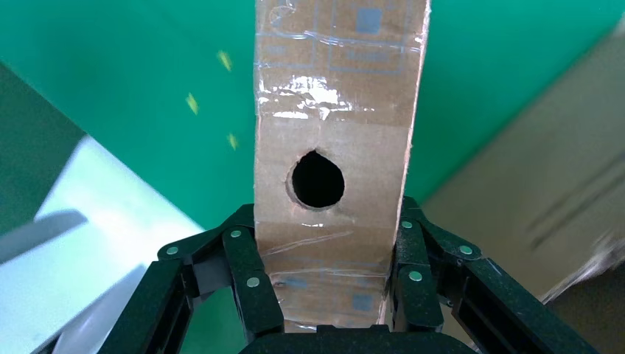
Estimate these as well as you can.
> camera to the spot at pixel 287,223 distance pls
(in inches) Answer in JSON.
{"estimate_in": 4.4}
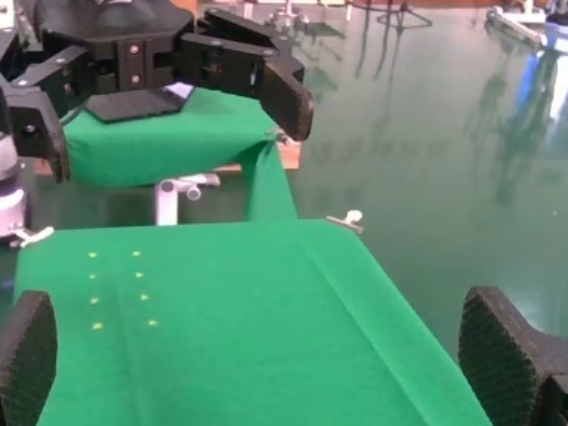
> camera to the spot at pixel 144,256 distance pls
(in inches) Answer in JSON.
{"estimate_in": 38.8}
